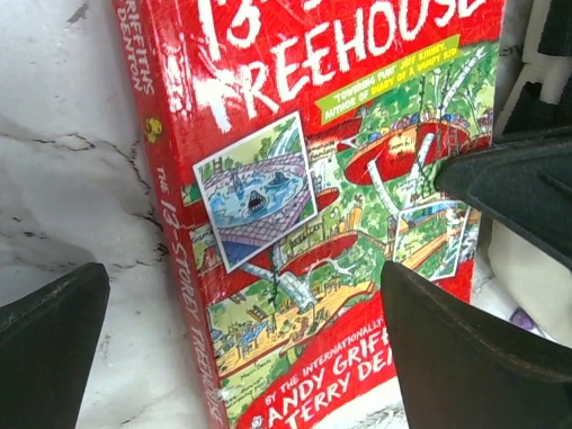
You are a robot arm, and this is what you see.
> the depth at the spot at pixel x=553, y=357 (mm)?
78 mm
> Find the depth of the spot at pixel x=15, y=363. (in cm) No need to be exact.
9 cm
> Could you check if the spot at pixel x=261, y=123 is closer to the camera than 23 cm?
yep
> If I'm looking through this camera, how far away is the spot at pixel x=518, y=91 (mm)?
215 mm
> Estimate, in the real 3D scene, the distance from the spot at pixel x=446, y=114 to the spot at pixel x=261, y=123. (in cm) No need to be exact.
8 cm
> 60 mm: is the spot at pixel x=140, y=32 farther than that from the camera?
yep
